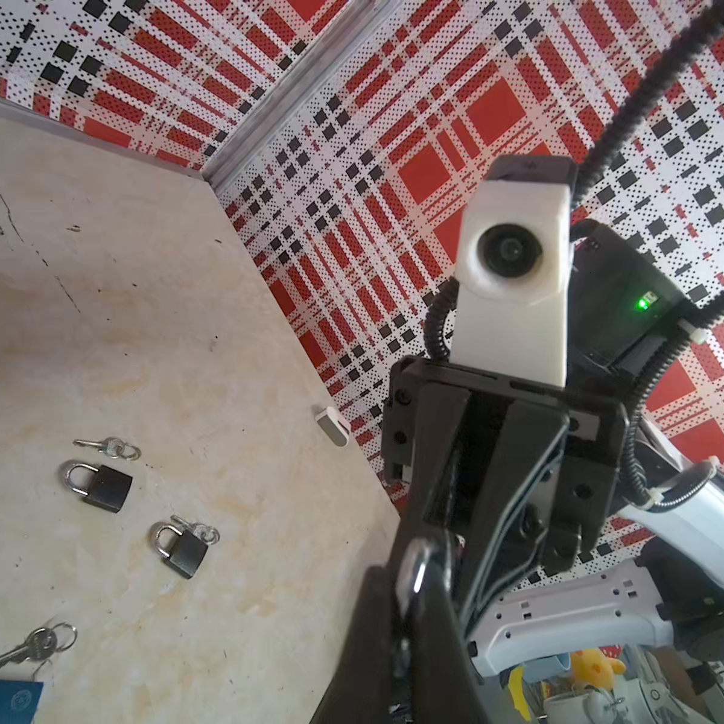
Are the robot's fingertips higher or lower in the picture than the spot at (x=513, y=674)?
higher
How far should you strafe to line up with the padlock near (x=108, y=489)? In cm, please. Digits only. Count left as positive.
25.2
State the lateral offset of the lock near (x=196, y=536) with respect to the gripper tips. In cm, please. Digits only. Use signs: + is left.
19.8
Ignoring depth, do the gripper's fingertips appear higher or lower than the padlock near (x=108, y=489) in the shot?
lower
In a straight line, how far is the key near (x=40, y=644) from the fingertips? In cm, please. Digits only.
33.7
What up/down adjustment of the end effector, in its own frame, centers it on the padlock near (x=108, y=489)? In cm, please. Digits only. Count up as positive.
-16.7
